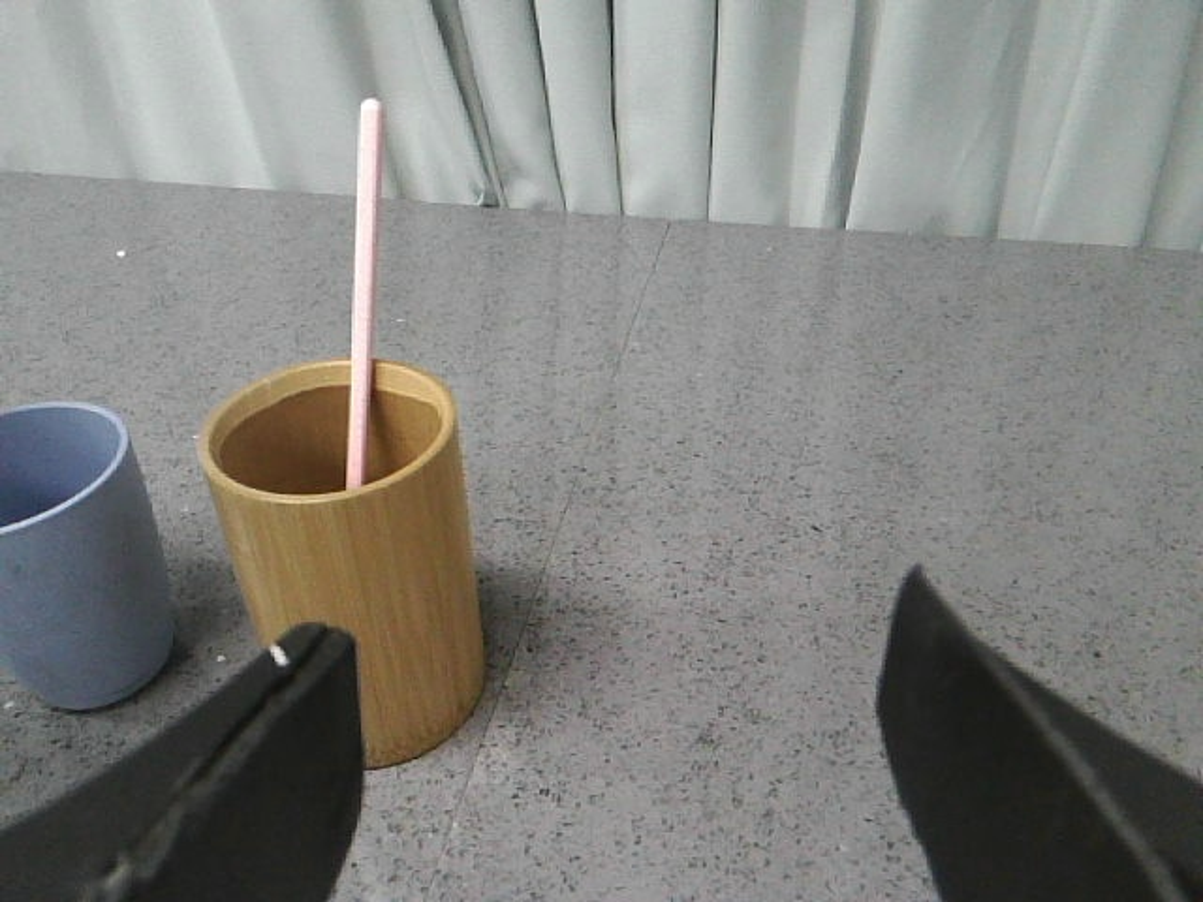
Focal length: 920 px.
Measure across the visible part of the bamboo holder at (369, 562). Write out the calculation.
Real span ~ 15.0 cm
Opposite edges: (306, 364), (426, 750)
Span in the image = sqrt((426 - 306)**2 + (750 - 364)**2) = 404 px
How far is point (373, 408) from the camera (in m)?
0.34
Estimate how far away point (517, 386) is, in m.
0.56
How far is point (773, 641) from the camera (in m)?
0.39
